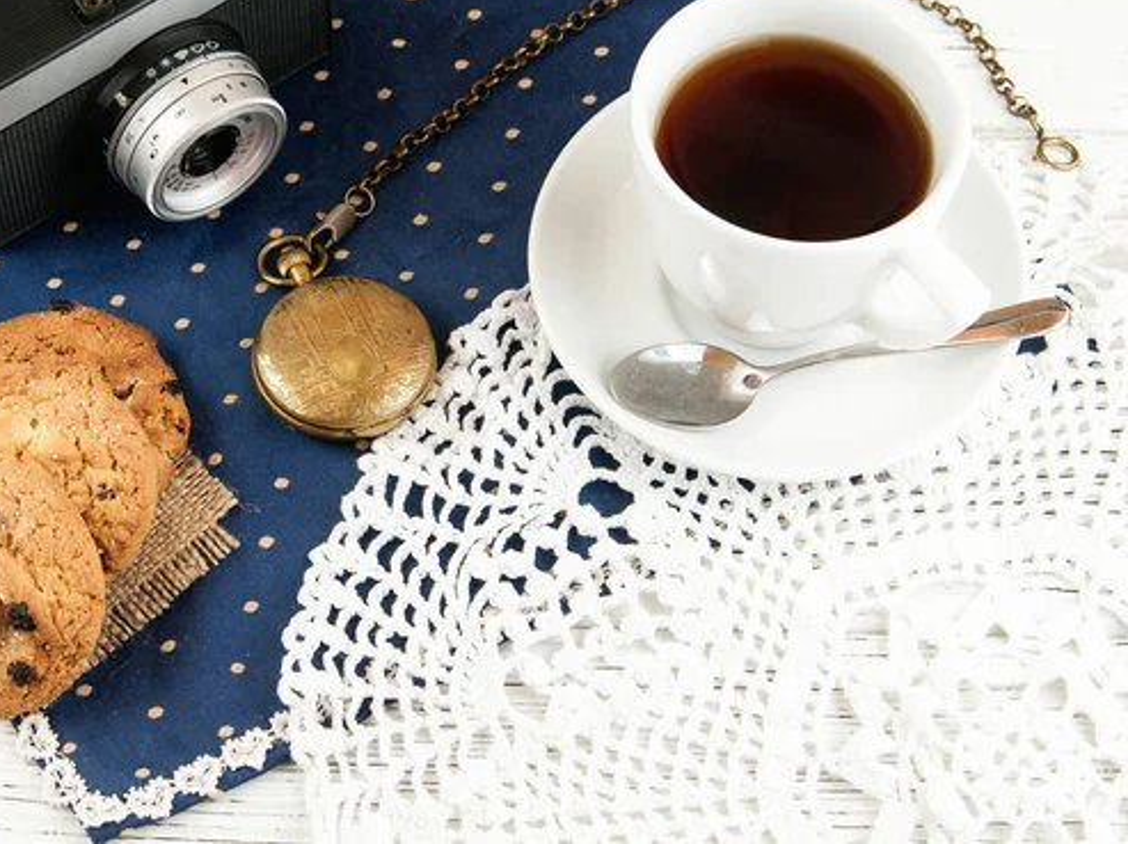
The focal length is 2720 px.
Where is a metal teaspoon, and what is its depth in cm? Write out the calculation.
Pixel: (737, 380)
Edges: (614, 399), (1067, 312)
Span in the image = sqrt((1067 - 614)^2 + (399 - 312)^2) = 461 px
Physical span ≈ 12.6 cm
Distance = focal length * physical span / span in the image = 2720 * 12.6 / 461 = 74.3 cm
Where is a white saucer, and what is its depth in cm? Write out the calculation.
Pixel: (795, 408)
Edges: (529, 261), (978, 399)
Span in the image = sqrt((978 - 529)^2 + (399 - 261)^2) = 470 px
Physical span ≈ 13.0 cm
Distance = focal length * physical span / span in the image = 2720 * 13.0 / 470 = 75.2 cm
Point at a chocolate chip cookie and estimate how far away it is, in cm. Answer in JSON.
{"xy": [53, 440], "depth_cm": 73.6}
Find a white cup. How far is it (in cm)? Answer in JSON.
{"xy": [779, 268], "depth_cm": 70.2}
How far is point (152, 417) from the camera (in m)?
0.762
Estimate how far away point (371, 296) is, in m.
0.782
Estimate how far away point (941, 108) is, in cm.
72.0
